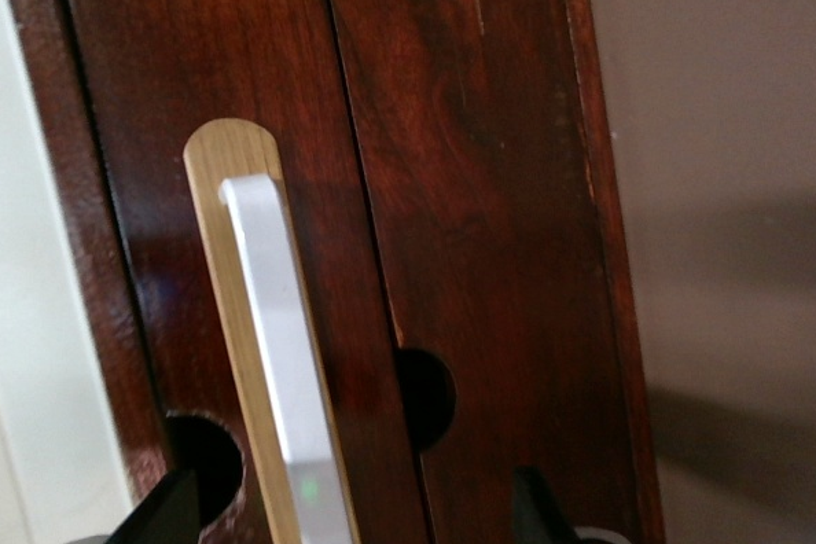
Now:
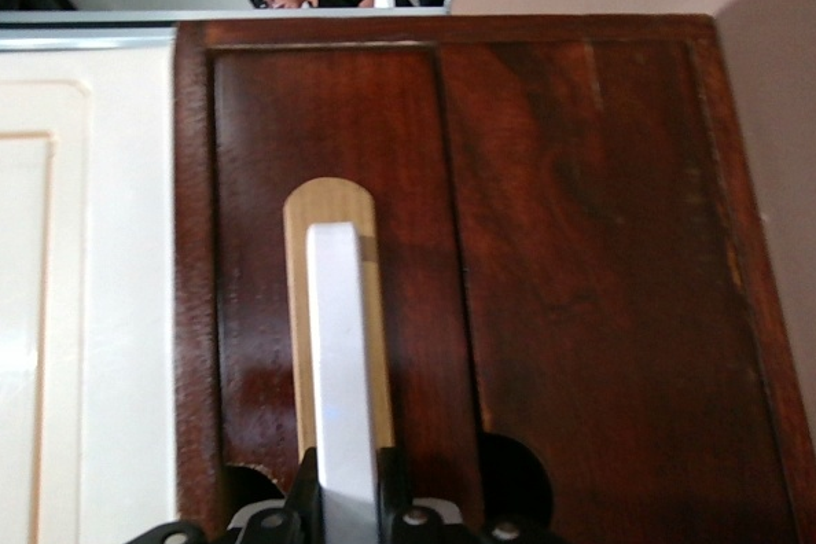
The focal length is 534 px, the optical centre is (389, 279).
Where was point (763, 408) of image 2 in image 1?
[606, 295]
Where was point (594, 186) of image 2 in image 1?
[479, 113]
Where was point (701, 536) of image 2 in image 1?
[562, 398]
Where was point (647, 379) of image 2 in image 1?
[525, 284]
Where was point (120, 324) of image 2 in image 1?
[15, 299]
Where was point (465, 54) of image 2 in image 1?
out of view
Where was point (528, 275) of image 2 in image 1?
[426, 203]
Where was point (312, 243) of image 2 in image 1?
[233, 205]
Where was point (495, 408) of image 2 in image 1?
[405, 326]
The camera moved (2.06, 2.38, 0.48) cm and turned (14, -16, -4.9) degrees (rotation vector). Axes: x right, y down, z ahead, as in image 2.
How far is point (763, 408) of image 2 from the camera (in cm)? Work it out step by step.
In image 1: (606, 295)
Lens distortion: small
Corrected for the turn = (606, 295) rotated by (-14, 16, 4.9) degrees = (816, 476)
Shift in y = 476 - 408 = 68 px
Pixels from centre = 476 - 279 = 197 px
Depth = (focal length * move down - pixels from centre * move ahead) / shift = (534 * 2.38 - 197 * 0.48) / 68 = (1270.92 - 94.56) / 68 = 1176.36 / 68 = 17.3 cm
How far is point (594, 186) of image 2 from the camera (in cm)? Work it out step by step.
In image 1: (479, 113)
Lens distortion: small
Corrected for the turn = (479, 113) rotated by (-14, 16, 4.9) degrees = (646, 256)
Shift in y = 256 - 186 = 70 px
Pixels from centre = 256 - 279 = -23 px
Depth = (focal length * move down - pixels from centre * move ahead) / shift = (534 * 2.38 - (-23) * 0.48) / 70 = (1270.92 - (-11.04)) / 70 = 1281.96 / 70 = 18.3 cm
